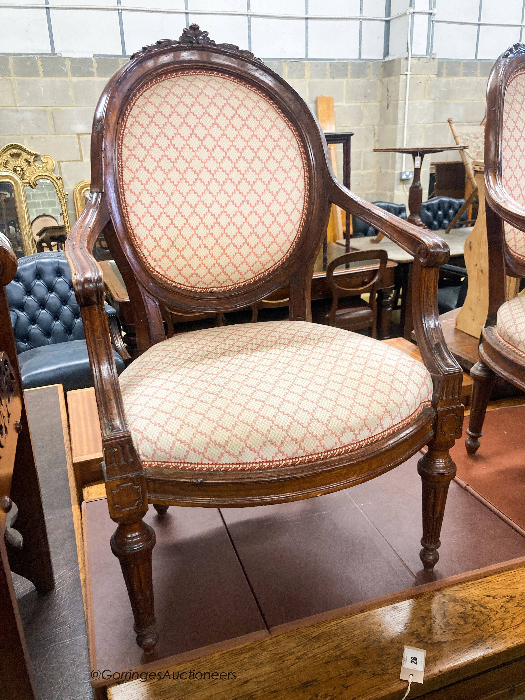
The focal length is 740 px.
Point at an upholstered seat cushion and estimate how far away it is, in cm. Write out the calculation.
Position in the image: (267, 396)
Endpoints: (126, 407), (430, 384)
Apparent size = sqrt((430 - 126)^2 + (407 - 384)^2) = 305 px
Real size: about 51.6 cm
Distance from the camera = focal length * real size / apparent size = 740 * 51.6 / 305 = 125.2 cm
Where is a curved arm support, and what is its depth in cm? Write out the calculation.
Position in the image: (102, 358)
Endpoints: (91, 195), (127, 517)
Apparent size = sqrt((127 - 91)^2 + (517 - 195)^2) = 324 px
Real size: about 51.6 cm
Distance from the camera = focal length * real size / apparent size = 740 * 51.6 / 324 = 117.9 cm
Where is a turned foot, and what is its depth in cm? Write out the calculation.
Position in the image: (138, 577)
Endpoints: (129, 524), (149, 652)
Apparent size = sqrt((149 - 129)^2 + (652 - 524)^2) = 130 px
Real size: about 21.5 cm
Distance from the camera = focal length * real size / apparent size = 740 * 21.5 / 130 = 122.4 cm
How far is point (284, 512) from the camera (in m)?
1.682
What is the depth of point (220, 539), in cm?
160.3
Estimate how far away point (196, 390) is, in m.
1.252
